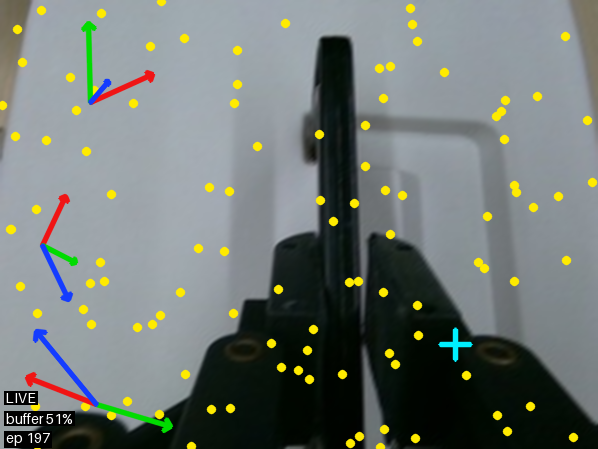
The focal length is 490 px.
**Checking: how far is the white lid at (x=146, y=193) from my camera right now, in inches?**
Around 5.1 inches.

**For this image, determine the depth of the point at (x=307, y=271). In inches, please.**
It's 3.5 inches away.

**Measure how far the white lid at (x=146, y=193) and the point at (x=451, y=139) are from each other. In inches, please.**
Around 3.6 inches, point to point.

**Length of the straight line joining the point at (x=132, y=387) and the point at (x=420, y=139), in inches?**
Around 4.1 inches.

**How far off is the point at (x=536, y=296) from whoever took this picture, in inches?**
5.3 inches.

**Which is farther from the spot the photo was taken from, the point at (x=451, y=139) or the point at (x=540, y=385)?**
I'd go with the point at (x=451, y=139).

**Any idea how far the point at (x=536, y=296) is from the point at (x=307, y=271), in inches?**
They're about 3.2 inches apart.

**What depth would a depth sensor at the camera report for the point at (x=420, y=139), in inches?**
Roughly 5.7 inches.

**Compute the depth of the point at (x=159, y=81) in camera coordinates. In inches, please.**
I'd say 5.5 inches.

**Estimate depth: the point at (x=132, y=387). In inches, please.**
Roughly 4.0 inches from the viewpoint.

